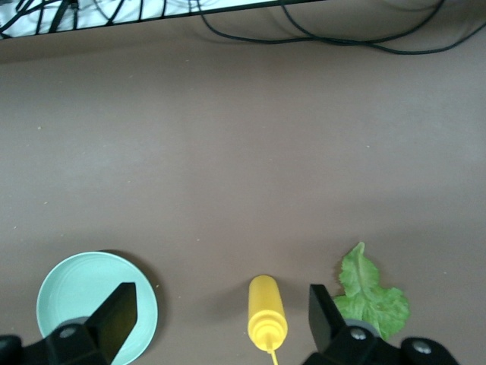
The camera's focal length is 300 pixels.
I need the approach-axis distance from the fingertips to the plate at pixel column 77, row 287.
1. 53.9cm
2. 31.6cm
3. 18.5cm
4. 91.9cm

2. 31.6cm

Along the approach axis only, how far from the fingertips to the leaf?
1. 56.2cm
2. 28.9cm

2. 28.9cm

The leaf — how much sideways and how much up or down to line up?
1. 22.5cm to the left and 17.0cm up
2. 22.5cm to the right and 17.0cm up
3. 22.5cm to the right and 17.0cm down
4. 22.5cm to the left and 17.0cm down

3. 22.5cm to the right and 17.0cm down

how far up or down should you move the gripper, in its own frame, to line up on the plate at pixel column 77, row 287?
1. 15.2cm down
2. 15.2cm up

1. 15.2cm down

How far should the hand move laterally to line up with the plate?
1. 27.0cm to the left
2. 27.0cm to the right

1. 27.0cm to the left

